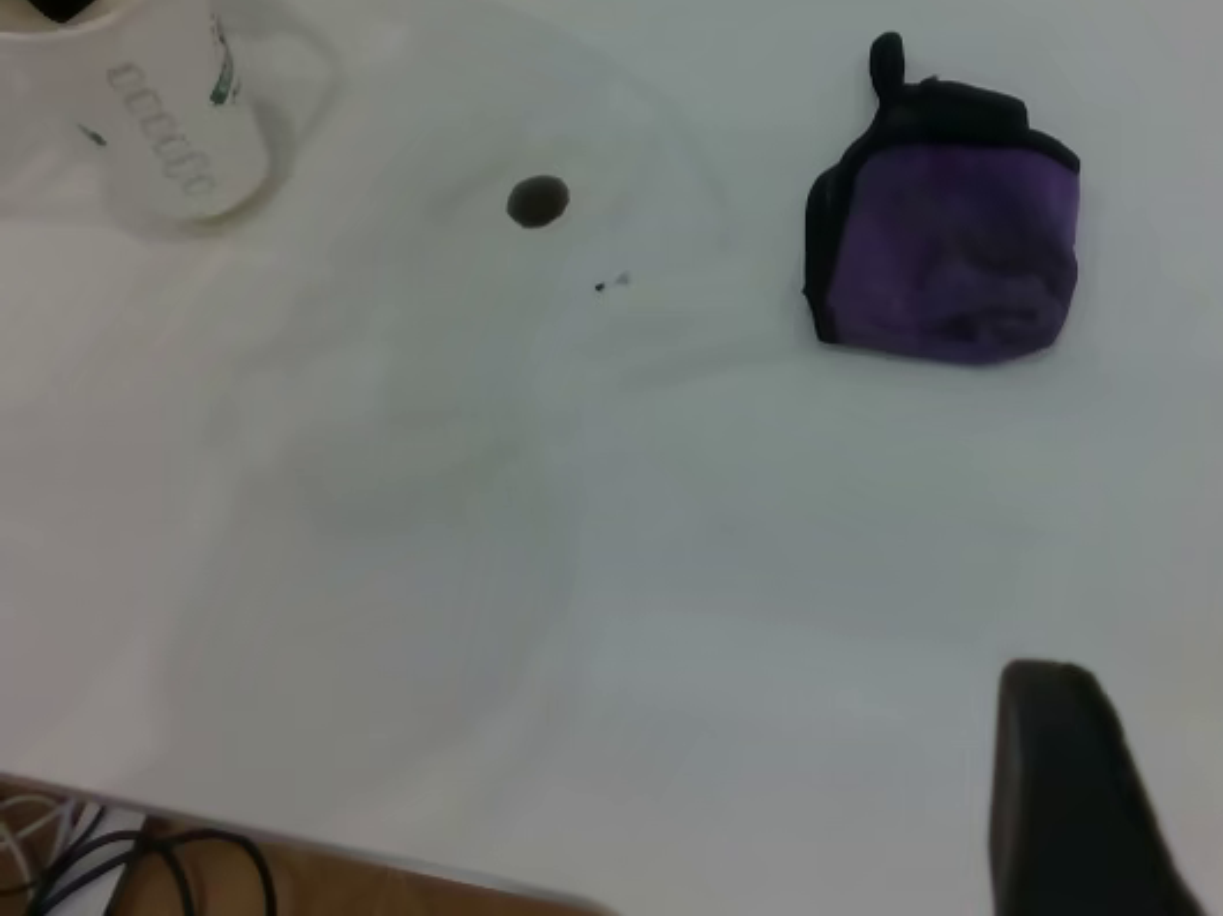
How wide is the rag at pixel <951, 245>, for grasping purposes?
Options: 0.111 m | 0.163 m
0.111 m
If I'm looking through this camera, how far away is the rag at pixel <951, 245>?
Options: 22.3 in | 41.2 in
22.3 in
